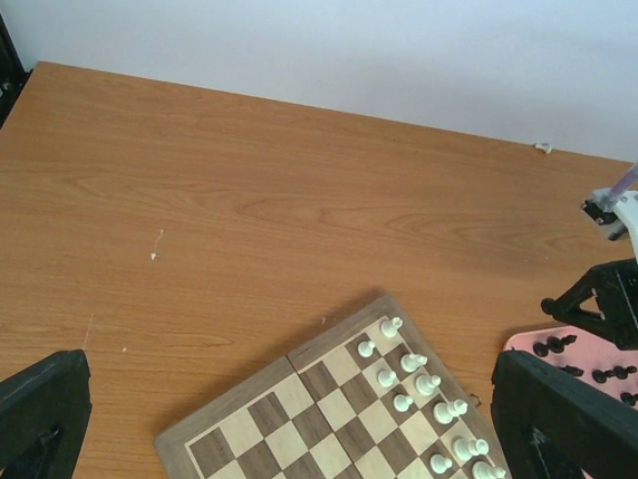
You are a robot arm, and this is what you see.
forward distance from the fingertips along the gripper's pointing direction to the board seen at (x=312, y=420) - 22 centimeters
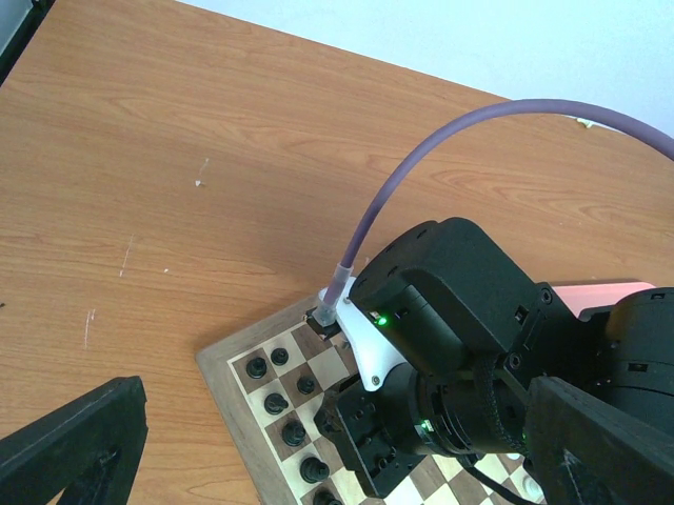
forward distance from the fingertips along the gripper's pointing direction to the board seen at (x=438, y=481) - 17 centimeters
